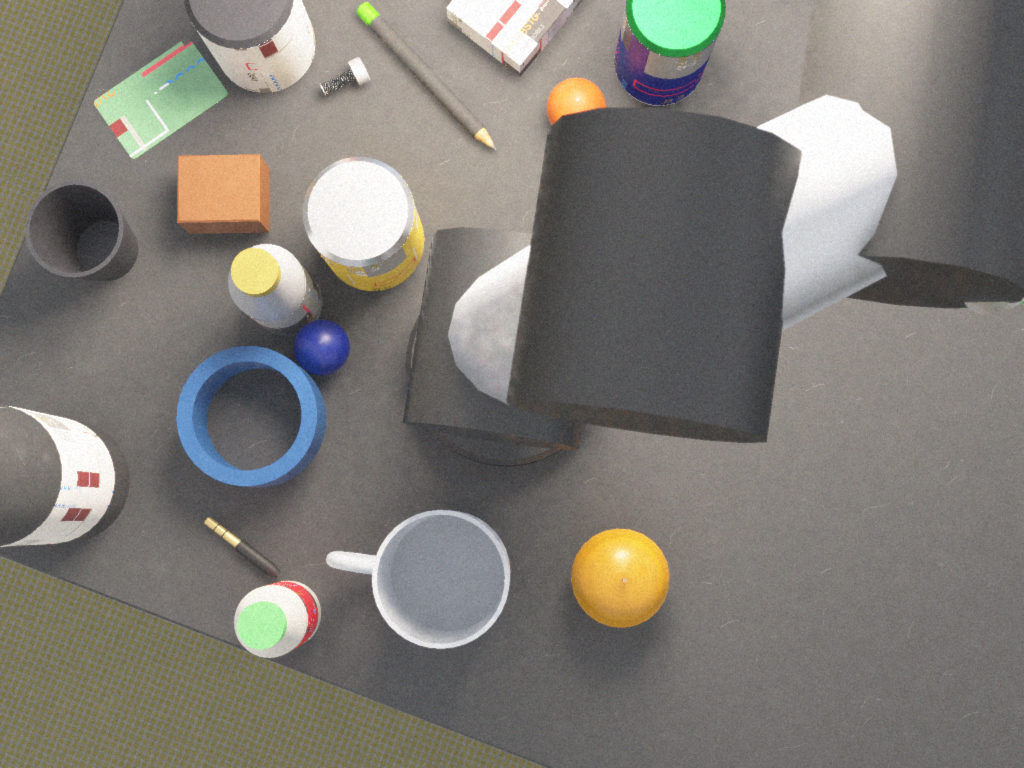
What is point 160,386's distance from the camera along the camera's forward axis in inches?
41.18

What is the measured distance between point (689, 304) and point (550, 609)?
0.521 m

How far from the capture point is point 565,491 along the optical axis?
103.8cm

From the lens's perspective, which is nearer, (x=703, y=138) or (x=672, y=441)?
(x=703, y=138)

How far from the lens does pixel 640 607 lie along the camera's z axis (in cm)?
97.4

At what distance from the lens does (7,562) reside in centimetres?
165.1

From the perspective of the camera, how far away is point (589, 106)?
1.022m

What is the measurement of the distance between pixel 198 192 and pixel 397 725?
813mm

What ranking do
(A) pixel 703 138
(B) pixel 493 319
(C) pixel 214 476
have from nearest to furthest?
(A) pixel 703 138 < (B) pixel 493 319 < (C) pixel 214 476

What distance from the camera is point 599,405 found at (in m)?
0.546

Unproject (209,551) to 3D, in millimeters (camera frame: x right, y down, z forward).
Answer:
(-218, 121, 1035)

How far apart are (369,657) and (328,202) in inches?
12.84

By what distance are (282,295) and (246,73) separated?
0.182 meters

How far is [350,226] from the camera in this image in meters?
0.944

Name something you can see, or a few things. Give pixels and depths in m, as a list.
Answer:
- ball [321, 347]: 1.008 m
- bolt [353, 73]: 1.052 m

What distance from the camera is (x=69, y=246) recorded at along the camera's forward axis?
1.039m

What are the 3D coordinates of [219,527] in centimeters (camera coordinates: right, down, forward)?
(-20.9, 10.3, 102.9)

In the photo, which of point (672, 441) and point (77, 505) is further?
point (672, 441)
